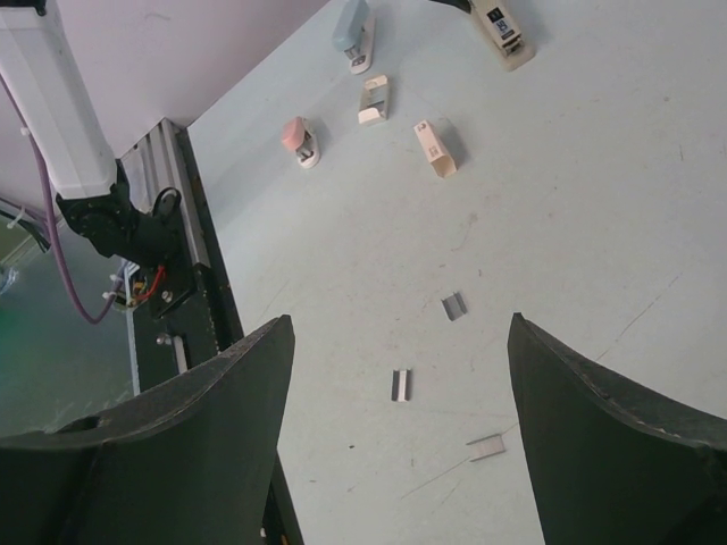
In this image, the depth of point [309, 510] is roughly 41.0 centimetres.
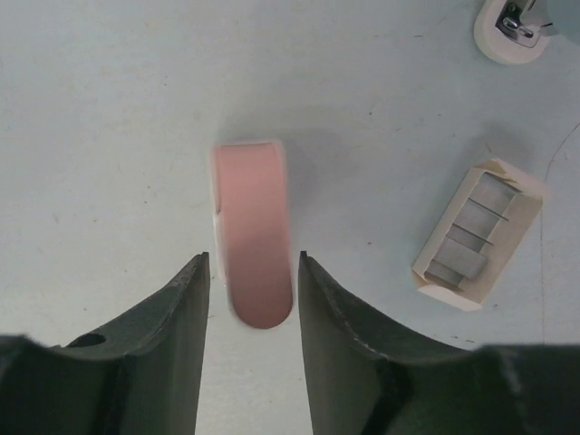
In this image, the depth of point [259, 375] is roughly 19.1 centimetres.
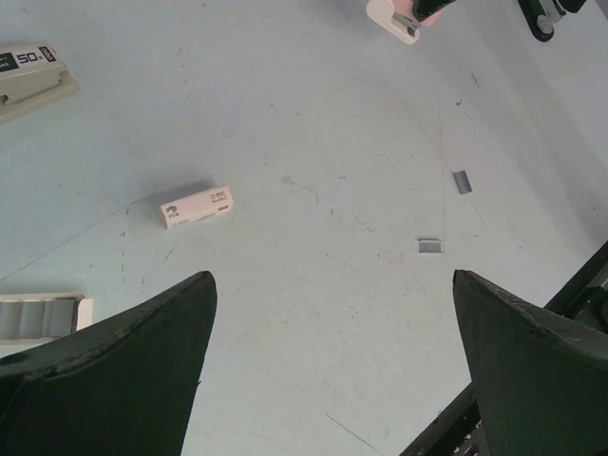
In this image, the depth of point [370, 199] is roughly 40.7 centimetres.
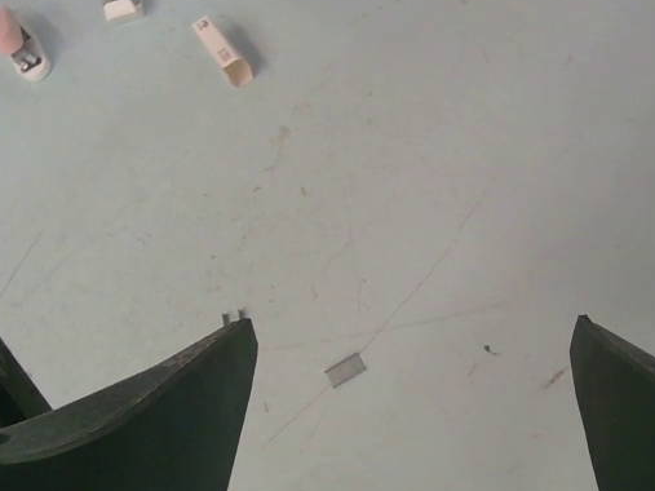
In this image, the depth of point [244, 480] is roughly 38.1 centimetres.
